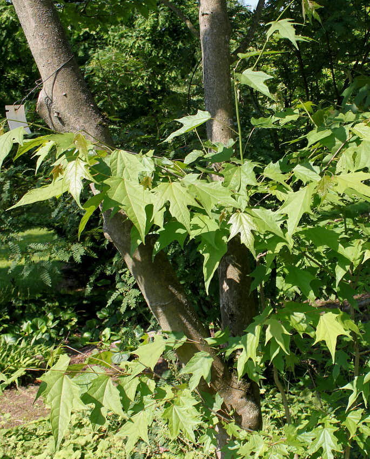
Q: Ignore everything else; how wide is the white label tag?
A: ~48 mm.
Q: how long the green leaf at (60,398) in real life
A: ~195 mm.
